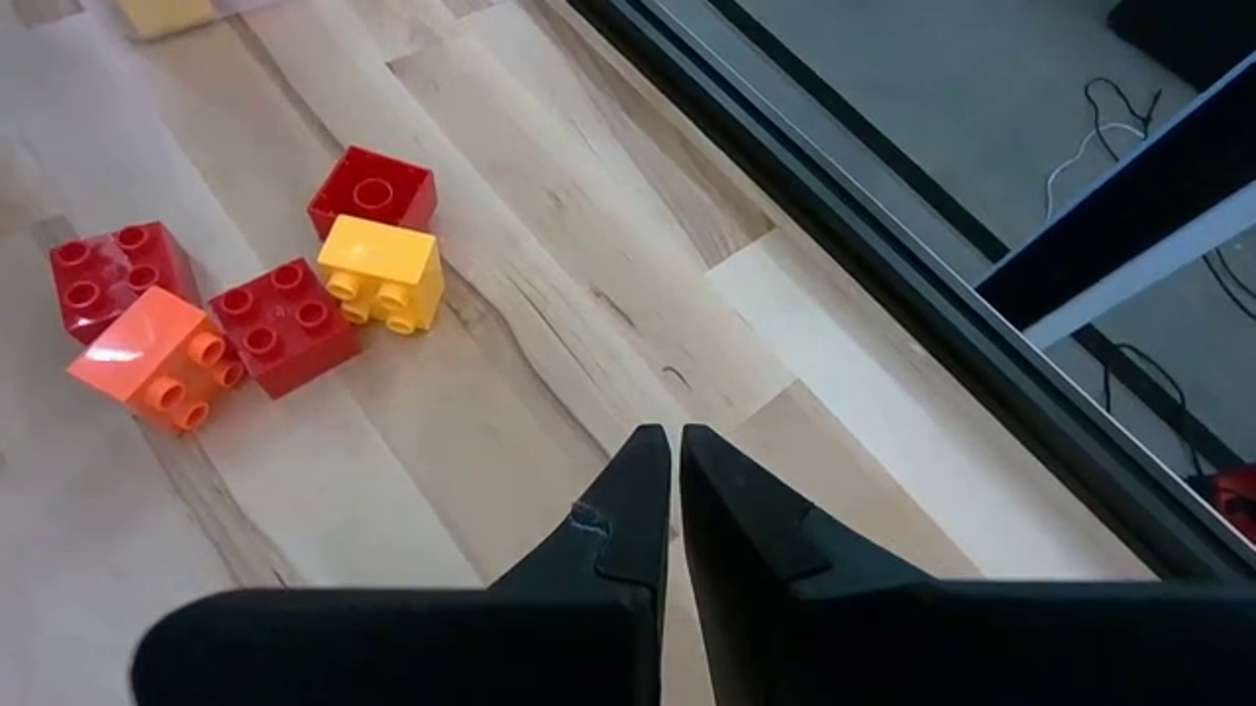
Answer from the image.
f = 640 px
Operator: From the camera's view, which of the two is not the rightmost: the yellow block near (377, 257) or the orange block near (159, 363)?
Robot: The orange block.
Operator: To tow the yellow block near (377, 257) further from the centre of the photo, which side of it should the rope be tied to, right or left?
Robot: Left.
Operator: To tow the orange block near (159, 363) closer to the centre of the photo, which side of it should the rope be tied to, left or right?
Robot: Right.
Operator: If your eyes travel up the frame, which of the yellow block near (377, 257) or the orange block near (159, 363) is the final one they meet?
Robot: The yellow block.
